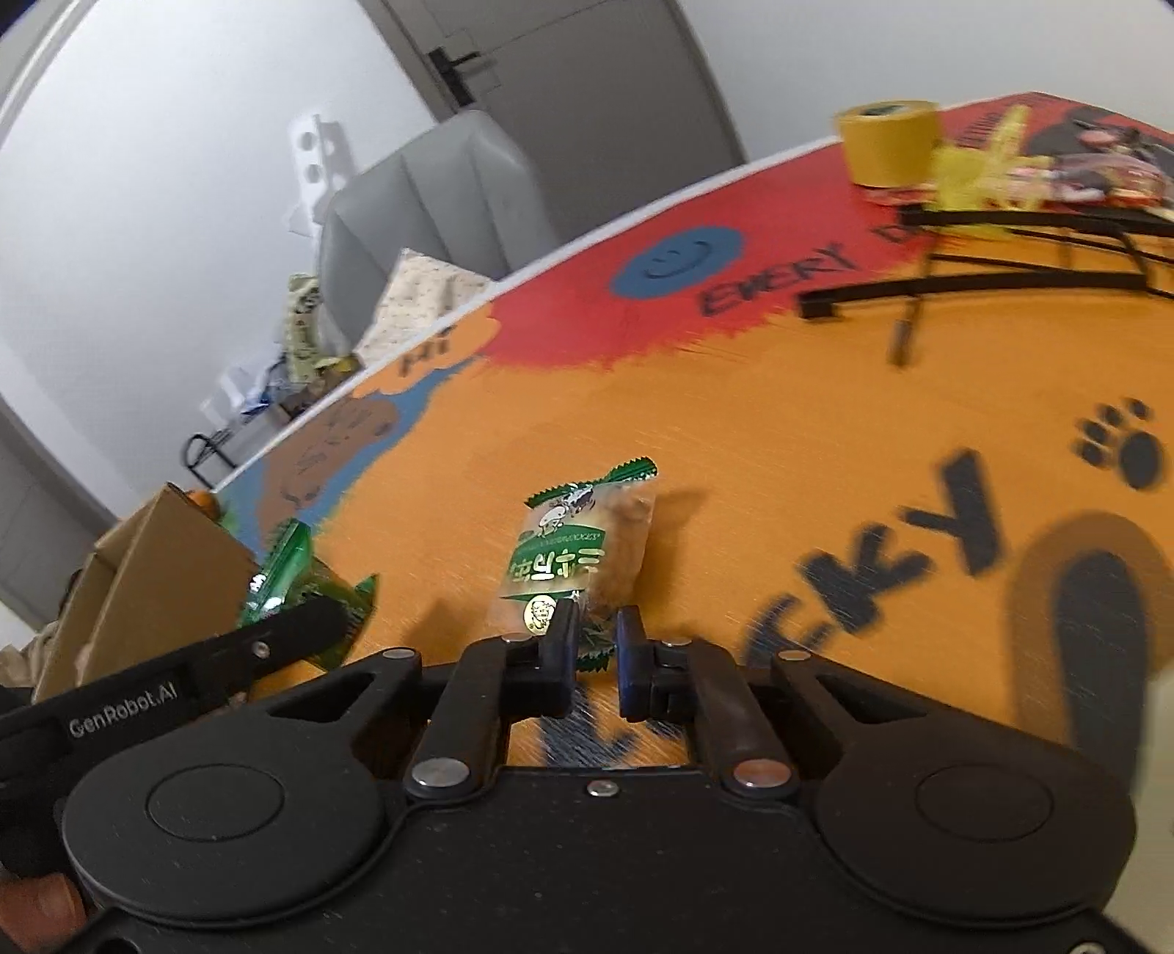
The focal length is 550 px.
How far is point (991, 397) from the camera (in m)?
0.17
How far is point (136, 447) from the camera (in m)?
1.91
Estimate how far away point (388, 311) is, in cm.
91.6
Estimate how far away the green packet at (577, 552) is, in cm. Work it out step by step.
Actual size ≈ 3.8 cm
Edges: (520, 533), (638, 572)
Size in pixels = √((638 - 520)² + (572 - 533)²) = 124 px
Distance = focal length × actual size / size in pixels = 550 × 3.8 / 124 = 16.9 cm
